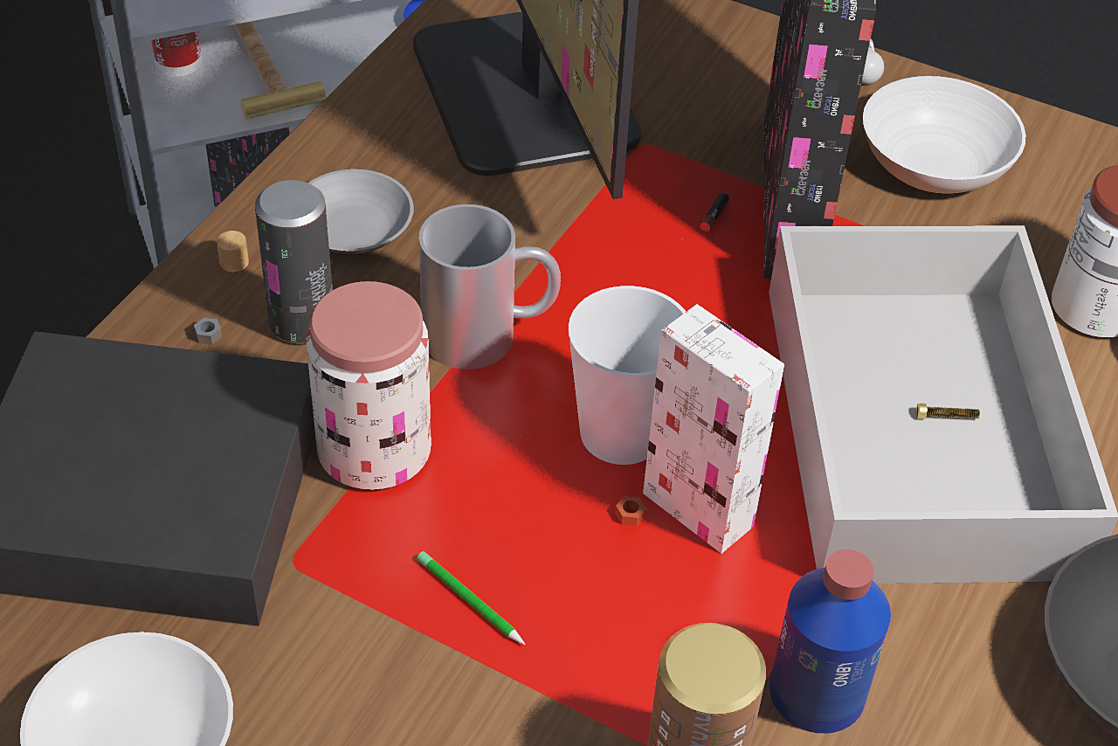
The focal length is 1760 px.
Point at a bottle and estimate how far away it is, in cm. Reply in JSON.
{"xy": [830, 645], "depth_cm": 111.5}
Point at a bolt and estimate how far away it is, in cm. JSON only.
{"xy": [945, 411], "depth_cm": 137.4}
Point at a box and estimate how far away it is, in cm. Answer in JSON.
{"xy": [811, 112], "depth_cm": 135.4}
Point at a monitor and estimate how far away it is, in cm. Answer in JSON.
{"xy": [520, 92], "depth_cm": 163.0}
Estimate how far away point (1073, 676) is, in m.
1.206
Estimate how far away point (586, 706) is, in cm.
119.5
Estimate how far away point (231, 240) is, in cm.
145.9
